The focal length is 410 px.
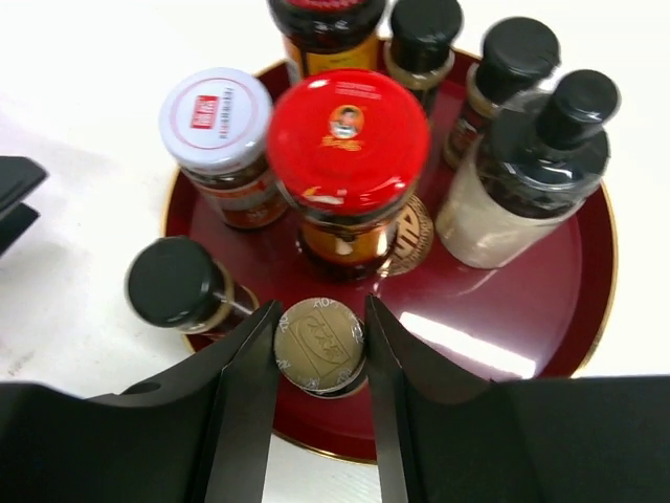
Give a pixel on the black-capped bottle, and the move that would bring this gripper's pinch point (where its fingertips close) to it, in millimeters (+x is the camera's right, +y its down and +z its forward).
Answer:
(176, 281), offset (-65, -8, 30)

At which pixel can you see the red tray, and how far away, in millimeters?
(503, 315), 275 millimeters

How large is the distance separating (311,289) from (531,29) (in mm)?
198

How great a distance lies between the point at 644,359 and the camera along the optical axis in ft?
0.878

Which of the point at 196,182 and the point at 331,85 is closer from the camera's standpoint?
the point at 331,85

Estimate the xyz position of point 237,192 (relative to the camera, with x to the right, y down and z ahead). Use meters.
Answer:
(-0.058, -0.037, 0.240)

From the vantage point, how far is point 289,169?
0.160m

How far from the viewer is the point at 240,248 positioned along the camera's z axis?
0.963ft

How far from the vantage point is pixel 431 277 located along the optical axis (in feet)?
0.933

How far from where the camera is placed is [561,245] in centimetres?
28.8

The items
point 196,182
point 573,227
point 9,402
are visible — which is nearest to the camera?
point 9,402

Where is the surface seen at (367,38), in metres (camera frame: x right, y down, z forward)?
(0.017, -0.119, 0.225)

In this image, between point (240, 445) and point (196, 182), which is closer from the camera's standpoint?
point (240, 445)

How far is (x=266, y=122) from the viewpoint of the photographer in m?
0.213

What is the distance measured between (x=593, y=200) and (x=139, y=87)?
0.363 meters

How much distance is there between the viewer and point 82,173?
320mm

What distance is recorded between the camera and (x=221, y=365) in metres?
0.086

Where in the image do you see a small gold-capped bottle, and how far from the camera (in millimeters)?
(319, 344), 123 millimeters

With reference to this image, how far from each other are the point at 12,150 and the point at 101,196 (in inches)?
3.60

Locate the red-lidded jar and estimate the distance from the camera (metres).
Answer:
(348,141), 0.162 metres

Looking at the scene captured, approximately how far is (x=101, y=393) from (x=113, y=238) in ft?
0.359
